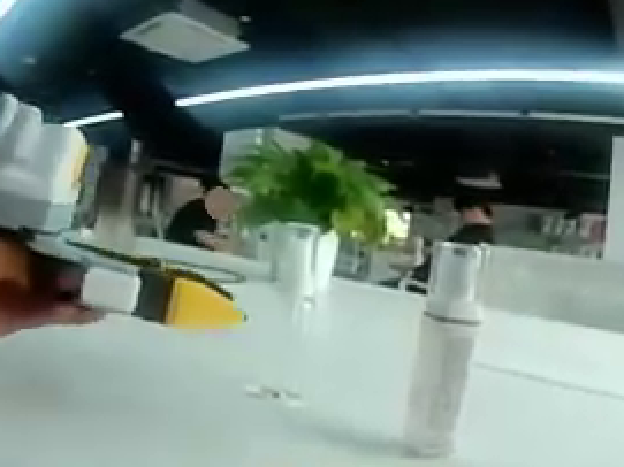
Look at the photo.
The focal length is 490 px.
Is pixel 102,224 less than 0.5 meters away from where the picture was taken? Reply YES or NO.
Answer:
NO.
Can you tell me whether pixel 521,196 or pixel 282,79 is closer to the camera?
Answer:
pixel 282,79
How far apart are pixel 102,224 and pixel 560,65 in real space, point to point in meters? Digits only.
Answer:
3.80
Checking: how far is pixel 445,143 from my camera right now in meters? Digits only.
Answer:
5.61
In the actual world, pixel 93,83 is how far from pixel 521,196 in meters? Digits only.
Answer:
5.17
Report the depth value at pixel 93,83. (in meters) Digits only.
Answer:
5.03
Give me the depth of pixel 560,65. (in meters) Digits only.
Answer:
3.45
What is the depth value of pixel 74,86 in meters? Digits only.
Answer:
5.03
